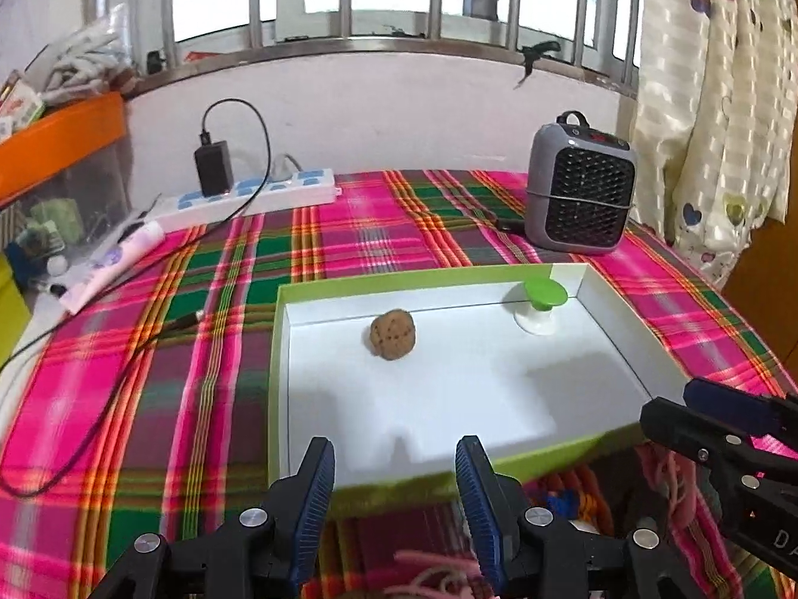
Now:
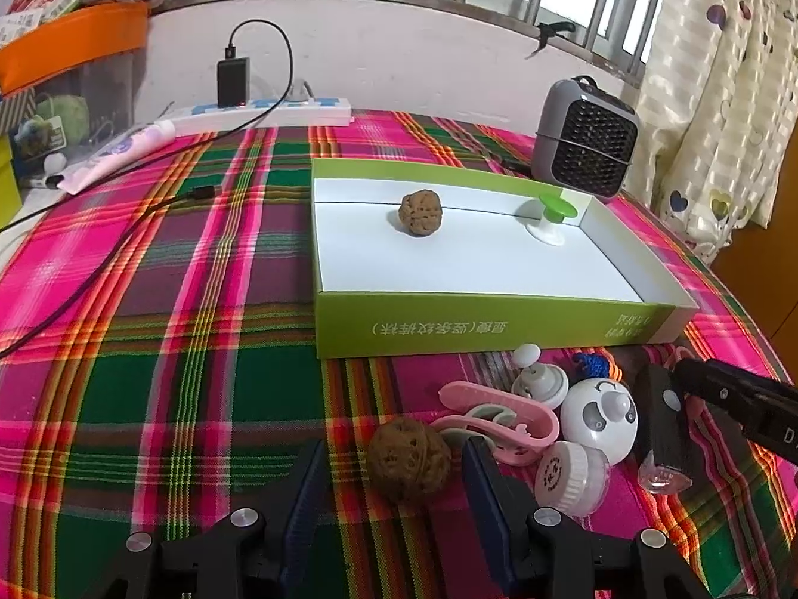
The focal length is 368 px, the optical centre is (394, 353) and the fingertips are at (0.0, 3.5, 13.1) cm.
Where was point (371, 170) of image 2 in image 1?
[340, 289]
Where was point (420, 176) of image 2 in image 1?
[393, 285]
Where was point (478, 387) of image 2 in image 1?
[429, 555]
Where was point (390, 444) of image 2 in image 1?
out of view
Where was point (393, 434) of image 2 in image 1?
out of view
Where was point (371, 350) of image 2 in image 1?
[339, 514]
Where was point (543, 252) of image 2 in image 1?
[530, 352]
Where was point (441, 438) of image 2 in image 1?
out of view
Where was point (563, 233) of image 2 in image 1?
[557, 314]
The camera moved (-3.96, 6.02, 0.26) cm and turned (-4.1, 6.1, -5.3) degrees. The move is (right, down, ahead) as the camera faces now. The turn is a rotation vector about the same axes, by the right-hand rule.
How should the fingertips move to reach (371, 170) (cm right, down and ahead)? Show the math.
In image 1: (340, 289)
Lens distortion: too large to triangulate
Depth by eye: about 22.6 cm
Right of the camera: about -1.5 cm
Down from the camera: about -12.3 cm
Offset = (right, down, depth) - fingertips = (-1.5, -12.3, 22.6) - (0.0, 3.5, 13.1) = (-1.5, -15.8, 9.5) cm
Between the fingers? no
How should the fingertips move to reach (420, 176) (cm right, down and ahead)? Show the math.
In image 1: (393, 285)
Lens distortion: too large to triangulate
Depth by eye: about 23.7 cm
Right of the camera: about 1.8 cm
Down from the camera: about -12.4 cm
Offset = (right, down, depth) - fingertips = (1.8, -12.4, 23.7) - (0.0, 3.5, 13.1) = (1.8, -15.9, 10.6) cm
Between the fingers? no
